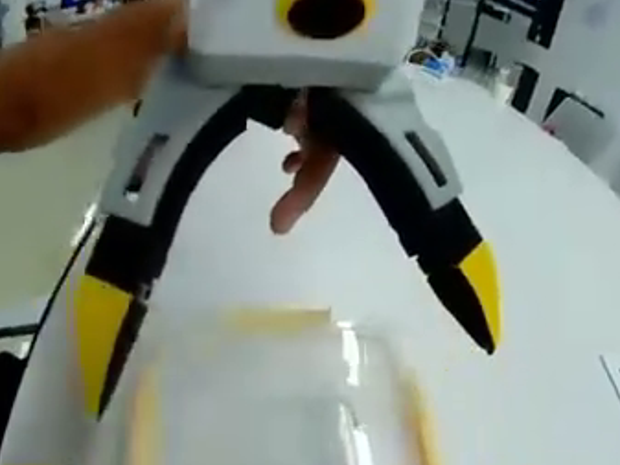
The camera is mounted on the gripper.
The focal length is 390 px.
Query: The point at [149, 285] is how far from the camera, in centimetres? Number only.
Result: 13
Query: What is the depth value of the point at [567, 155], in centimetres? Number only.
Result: 105
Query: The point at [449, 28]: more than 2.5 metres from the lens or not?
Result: Yes.
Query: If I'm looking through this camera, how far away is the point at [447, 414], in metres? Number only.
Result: 0.26
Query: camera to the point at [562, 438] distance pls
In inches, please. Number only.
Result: 10
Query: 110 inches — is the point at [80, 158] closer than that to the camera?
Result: Yes.
